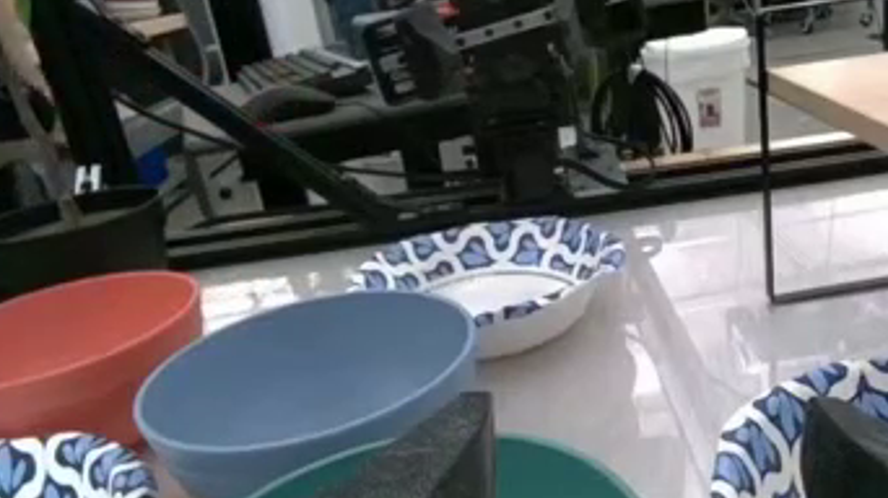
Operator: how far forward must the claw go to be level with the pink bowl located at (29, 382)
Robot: 26.6 cm in the pointing direction.
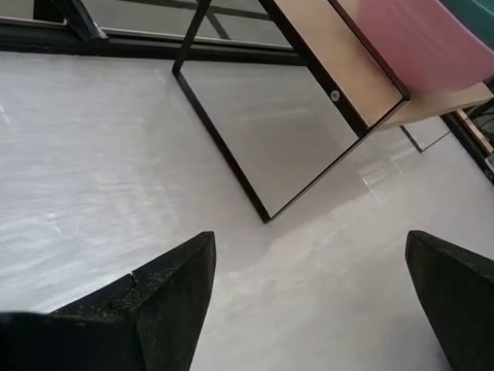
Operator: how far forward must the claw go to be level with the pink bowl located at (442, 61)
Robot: 15.5 cm in the pointing direction.
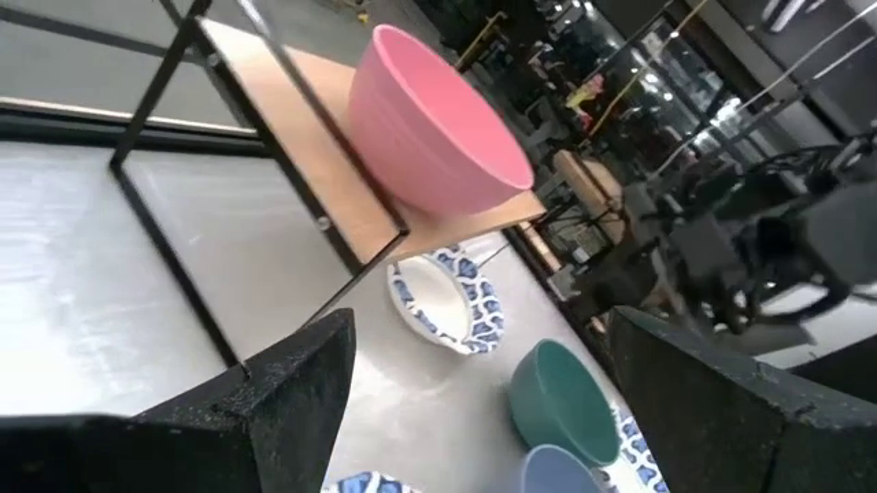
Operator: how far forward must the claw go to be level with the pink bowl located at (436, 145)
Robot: 15.9 cm in the pointing direction.
